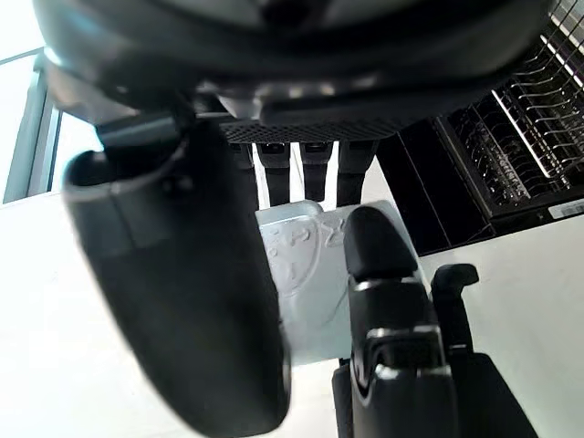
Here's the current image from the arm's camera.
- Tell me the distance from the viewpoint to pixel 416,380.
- 0.070 m
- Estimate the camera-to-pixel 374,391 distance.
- 0.072 m
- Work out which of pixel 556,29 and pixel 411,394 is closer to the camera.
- Pixel 411,394
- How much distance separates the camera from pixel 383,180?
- 0.306 m
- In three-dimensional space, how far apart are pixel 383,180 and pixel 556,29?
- 0.412 m
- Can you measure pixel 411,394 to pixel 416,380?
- 0.004 m
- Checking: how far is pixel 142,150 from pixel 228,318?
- 0.036 m
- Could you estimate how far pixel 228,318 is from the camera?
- 0.056 m
